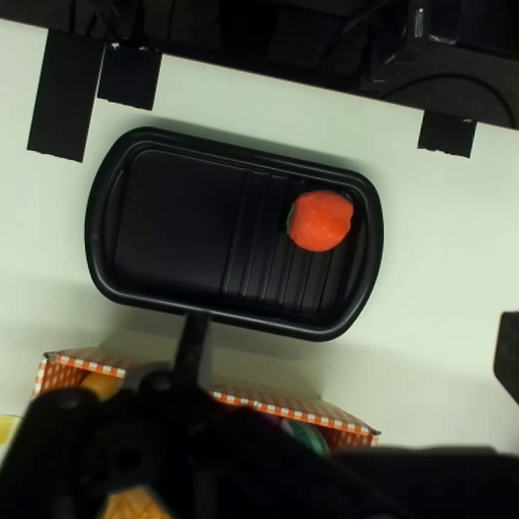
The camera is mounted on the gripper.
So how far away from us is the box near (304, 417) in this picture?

around 40 cm

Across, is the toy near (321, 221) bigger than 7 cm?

no

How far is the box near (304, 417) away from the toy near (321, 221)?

around 15 cm

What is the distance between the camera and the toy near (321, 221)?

around 43 cm

